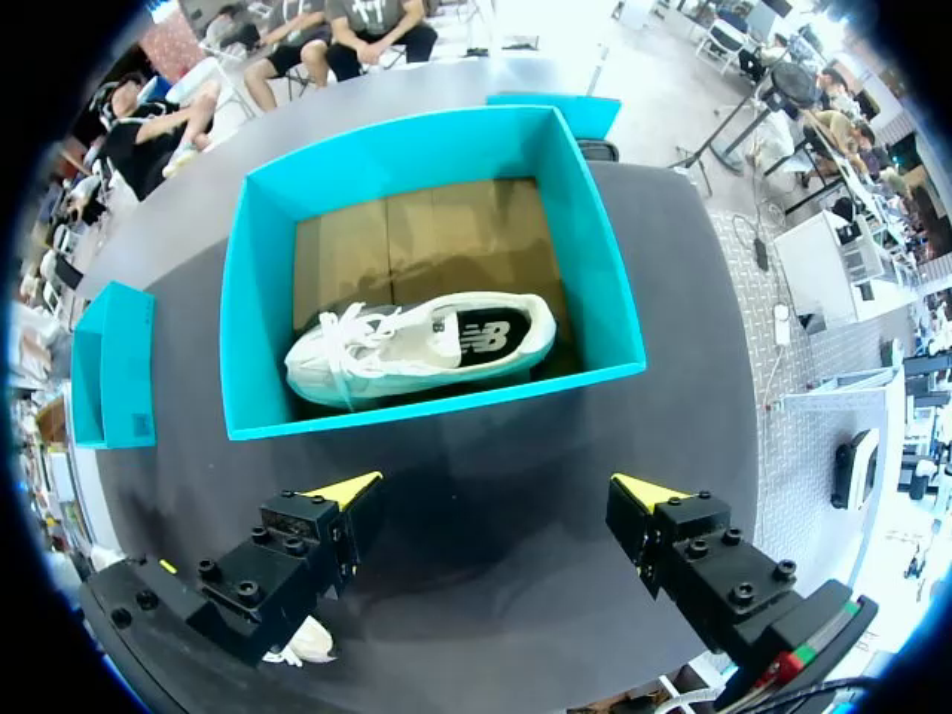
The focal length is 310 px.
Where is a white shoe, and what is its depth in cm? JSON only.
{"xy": [423, 342], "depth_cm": 26.2}
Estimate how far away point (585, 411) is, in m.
0.36
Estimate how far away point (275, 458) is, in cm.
33.2
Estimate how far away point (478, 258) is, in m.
0.37
